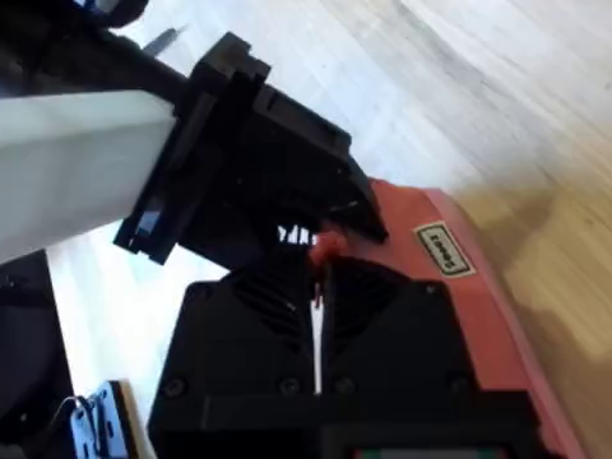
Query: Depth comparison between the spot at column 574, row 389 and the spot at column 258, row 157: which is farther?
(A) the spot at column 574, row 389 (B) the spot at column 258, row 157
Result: (A) the spot at column 574, row 389
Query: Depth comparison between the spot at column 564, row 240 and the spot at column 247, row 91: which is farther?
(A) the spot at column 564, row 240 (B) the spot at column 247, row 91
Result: (A) the spot at column 564, row 240
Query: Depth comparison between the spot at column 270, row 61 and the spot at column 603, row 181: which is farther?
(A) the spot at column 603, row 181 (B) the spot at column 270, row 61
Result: (B) the spot at column 270, row 61
